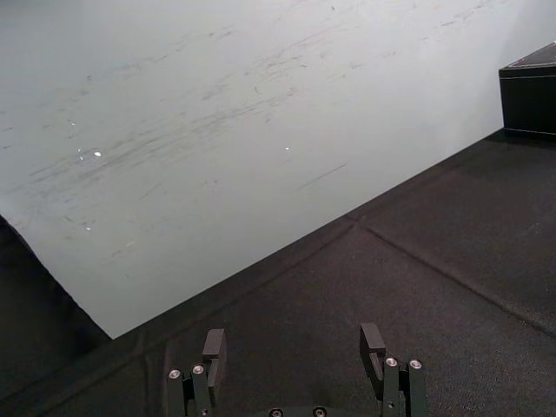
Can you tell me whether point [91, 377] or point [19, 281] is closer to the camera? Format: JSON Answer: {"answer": "point [91, 377]"}
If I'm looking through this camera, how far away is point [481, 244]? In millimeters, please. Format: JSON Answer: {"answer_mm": 389}
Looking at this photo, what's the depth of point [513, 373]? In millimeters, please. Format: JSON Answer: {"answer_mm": 241}
